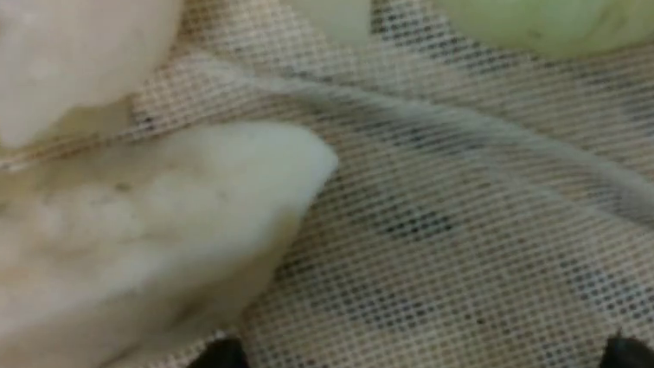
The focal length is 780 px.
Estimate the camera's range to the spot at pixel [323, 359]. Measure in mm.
124 millimetres
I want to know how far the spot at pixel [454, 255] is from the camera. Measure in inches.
4.8 inches
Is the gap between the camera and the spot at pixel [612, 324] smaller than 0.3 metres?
yes
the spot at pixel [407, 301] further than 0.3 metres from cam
no
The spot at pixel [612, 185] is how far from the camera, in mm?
123 millimetres
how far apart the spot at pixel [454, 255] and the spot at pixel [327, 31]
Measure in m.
0.041 metres
